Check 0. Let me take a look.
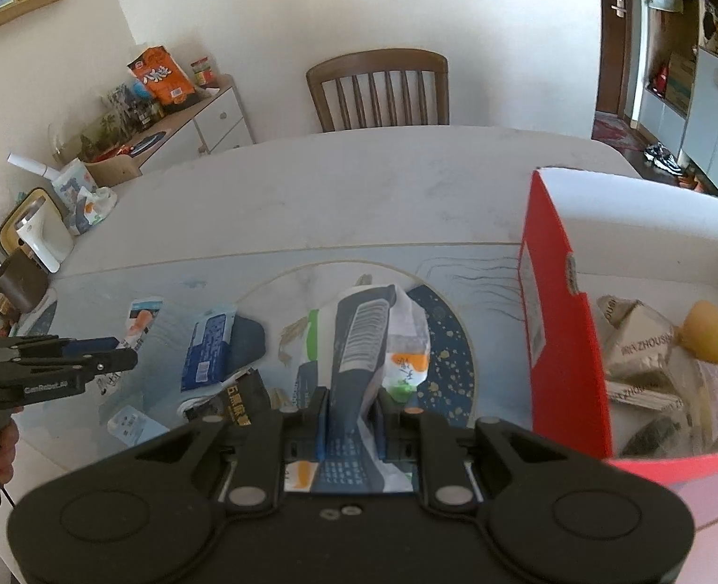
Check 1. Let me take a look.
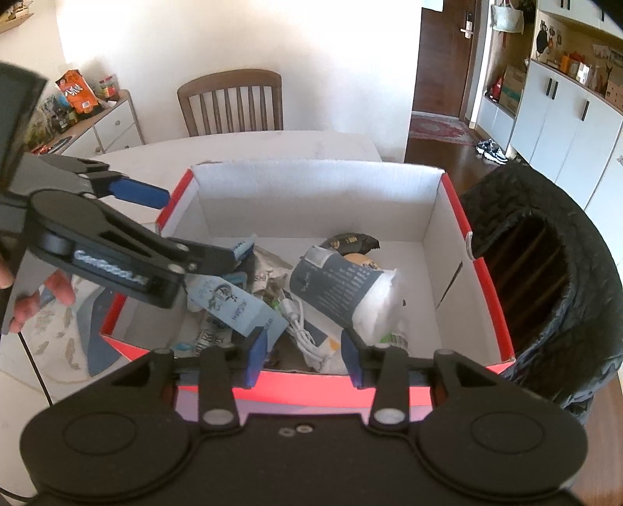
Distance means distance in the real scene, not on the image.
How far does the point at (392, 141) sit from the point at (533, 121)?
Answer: 135.8 cm.
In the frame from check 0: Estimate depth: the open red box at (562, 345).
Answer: 17.1 cm.
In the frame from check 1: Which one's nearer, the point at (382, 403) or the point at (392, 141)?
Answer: The point at (382, 403).
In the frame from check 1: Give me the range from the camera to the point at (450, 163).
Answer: 189.1 cm.
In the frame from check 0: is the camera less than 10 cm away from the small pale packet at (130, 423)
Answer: No.
